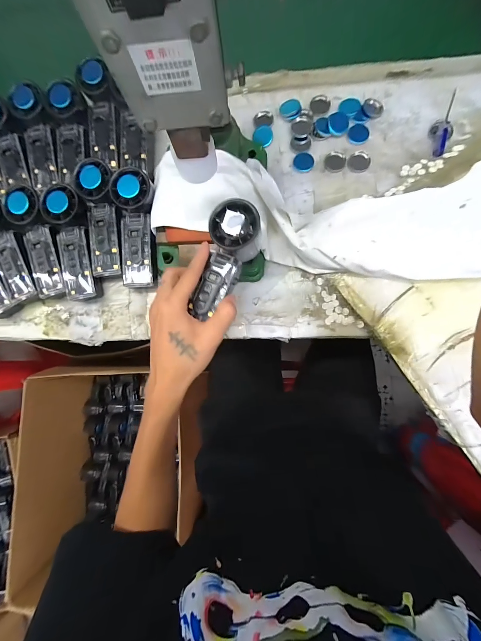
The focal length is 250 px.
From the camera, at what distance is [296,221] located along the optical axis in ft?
1.07

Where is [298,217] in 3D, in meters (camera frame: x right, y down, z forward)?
(0.075, -0.133, 0.325)

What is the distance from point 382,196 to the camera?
0.36m

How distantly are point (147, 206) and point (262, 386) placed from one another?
0.36 m

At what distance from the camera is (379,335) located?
334mm

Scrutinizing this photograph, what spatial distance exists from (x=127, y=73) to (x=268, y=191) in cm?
20.4

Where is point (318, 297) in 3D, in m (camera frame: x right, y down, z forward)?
(0.108, -0.032, 0.349)

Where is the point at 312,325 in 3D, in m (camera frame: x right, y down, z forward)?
(0.101, 0.007, 0.356)

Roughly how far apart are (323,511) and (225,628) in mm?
244

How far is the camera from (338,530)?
0.38 m

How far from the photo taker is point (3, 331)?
392 millimetres

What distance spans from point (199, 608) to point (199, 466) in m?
0.29

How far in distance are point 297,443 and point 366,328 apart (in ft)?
0.80

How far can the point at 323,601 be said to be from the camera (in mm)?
212

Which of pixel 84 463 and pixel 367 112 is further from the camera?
pixel 84 463

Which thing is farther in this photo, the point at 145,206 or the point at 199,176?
the point at 145,206

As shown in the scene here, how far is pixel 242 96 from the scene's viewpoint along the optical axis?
41.0 cm

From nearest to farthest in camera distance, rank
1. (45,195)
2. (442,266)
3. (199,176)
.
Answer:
1. (199,176)
2. (442,266)
3. (45,195)

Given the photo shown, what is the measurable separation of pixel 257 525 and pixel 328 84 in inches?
28.10

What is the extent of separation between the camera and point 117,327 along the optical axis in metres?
0.38

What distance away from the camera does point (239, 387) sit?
466mm

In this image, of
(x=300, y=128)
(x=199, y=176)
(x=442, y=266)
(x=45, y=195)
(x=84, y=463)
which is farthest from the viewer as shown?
(x=84, y=463)

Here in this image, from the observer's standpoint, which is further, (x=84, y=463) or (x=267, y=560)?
(x=84, y=463)
